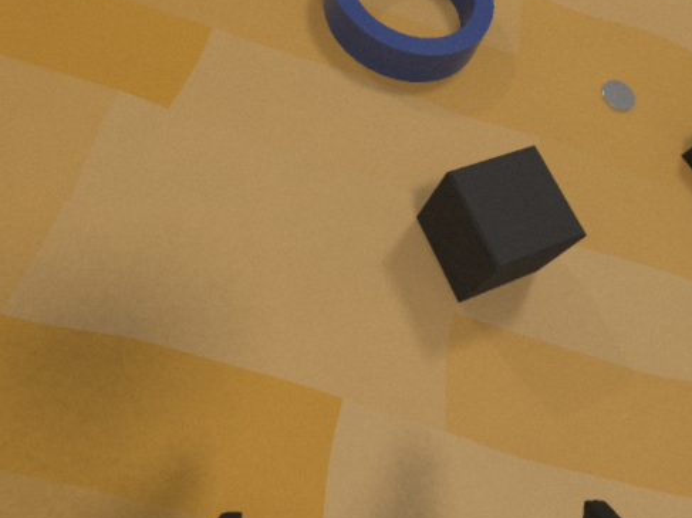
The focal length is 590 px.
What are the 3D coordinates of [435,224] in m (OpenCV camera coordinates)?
(0.046, -0.017, 0.294)

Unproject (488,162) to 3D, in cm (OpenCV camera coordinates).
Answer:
(6.7, -4.5, 27.2)

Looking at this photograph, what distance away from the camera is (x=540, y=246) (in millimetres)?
261

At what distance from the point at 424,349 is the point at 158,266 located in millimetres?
132

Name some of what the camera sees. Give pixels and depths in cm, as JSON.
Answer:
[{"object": "block", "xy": [498, 222], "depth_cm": 26.1}, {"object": "coin", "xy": [618, 95], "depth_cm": 37.2}]

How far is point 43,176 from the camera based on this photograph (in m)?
0.284

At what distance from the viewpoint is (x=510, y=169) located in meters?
0.273

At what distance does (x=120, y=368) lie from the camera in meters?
0.259

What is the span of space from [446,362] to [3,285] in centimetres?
20.3

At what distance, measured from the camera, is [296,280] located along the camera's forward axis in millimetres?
288

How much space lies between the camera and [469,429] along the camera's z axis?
277 mm

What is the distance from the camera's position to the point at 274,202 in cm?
30.1

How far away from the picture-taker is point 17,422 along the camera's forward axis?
245mm
